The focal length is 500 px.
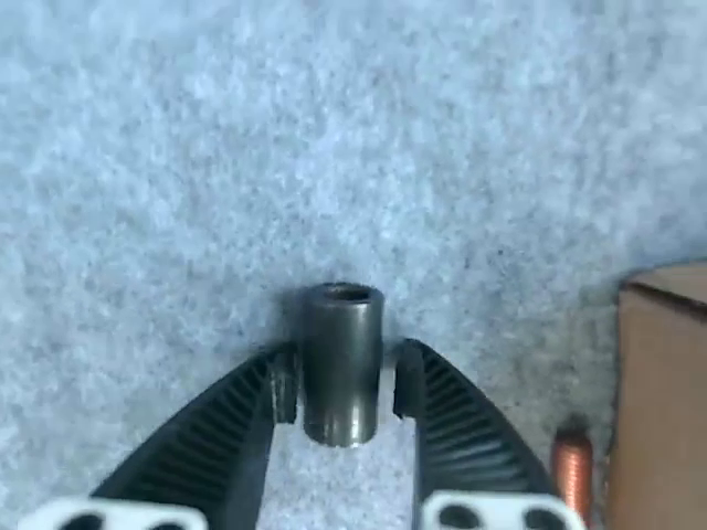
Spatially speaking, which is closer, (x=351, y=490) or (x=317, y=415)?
(x=317, y=415)

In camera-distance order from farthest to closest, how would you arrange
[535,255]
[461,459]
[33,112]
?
[535,255], [33,112], [461,459]

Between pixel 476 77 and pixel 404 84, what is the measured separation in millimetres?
17

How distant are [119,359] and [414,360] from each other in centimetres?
7.2

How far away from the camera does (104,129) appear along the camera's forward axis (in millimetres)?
110

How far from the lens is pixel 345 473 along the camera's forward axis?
0.137 m

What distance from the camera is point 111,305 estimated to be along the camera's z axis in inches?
4.68

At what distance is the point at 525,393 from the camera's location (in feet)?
0.452

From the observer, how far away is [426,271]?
0.126m

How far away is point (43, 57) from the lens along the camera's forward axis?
0.104m

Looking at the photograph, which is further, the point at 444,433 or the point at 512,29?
the point at 512,29

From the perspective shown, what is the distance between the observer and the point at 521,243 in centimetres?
12.8

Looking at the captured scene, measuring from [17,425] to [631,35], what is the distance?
0.177 meters

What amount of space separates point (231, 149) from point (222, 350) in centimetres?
4.9

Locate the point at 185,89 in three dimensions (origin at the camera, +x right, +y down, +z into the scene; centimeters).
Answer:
(-3.9, -3.8, 11.0)

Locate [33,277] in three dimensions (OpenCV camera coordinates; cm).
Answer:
(-7.6, 0.3, 11.5)

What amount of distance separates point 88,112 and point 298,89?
4.5cm

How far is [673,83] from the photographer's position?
0.122 metres

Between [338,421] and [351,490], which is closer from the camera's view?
[338,421]

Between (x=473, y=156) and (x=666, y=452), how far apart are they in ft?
0.260

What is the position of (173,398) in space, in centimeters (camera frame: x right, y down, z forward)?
(-4.7, 3.4, 12.6)

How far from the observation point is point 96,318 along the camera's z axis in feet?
0.392

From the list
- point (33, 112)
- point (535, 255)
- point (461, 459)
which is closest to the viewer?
point (461, 459)
